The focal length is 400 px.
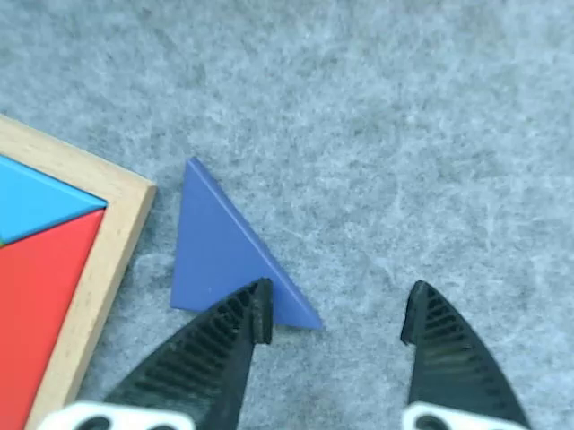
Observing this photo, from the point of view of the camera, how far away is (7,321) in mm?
127

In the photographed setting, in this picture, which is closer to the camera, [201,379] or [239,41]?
[201,379]

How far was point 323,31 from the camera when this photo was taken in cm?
12.2

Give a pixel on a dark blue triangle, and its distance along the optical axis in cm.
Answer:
[216,246], 12.6 cm

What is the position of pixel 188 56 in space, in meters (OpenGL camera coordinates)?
(-0.034, 0.049, -0.124)

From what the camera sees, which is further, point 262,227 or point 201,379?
point 262,227

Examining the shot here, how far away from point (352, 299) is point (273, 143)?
2.23 inches

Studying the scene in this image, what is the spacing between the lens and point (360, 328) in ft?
0.44

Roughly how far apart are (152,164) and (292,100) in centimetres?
4.9

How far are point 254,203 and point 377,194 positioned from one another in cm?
3.9

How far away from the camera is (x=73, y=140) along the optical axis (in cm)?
12.8

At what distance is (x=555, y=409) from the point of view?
135mm

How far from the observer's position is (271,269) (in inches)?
4.98

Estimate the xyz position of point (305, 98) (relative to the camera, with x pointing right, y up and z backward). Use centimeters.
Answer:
(0.2, 3.6, -12.5)

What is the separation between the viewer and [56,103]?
127 mm

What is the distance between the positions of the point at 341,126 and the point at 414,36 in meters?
0.03

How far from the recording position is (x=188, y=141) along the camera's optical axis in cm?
12.7
